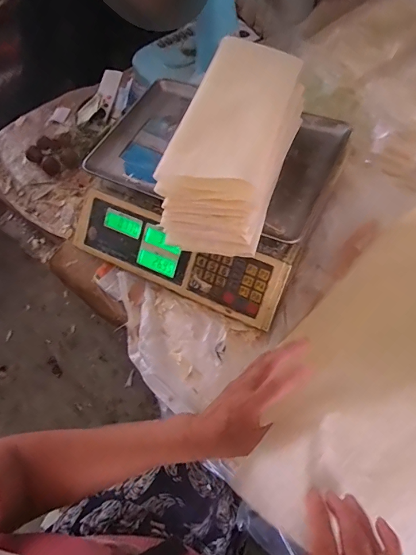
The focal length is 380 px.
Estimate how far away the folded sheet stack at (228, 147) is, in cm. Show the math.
Edges: (264, 45), (192, 252)
Physical span ≈ 27.3 cm
Apparent span = √((264 - 192)² + (252 - 45)²) = 219 px
Distance = focal length · physical span / apparent span = 380 · 27.3 / 219 = 47.4 cm
